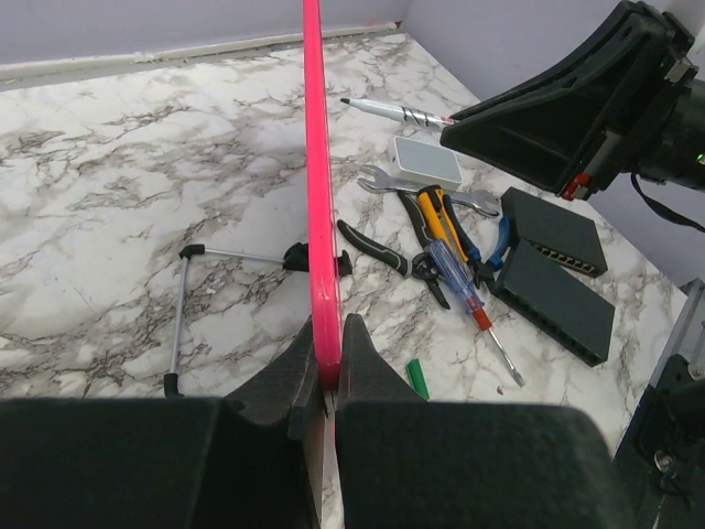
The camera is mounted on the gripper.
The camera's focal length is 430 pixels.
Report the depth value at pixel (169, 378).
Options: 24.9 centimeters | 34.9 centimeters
34.9 centimeters
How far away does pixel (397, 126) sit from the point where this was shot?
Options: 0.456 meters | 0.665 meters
0.665 meters
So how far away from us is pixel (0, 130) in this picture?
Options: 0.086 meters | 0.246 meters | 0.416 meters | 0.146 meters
0.416 meters
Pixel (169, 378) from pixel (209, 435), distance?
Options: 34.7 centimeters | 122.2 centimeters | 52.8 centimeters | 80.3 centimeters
34.7 centimeters
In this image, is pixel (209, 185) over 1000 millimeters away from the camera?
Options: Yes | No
No
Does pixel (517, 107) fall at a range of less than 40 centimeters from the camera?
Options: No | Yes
Yes
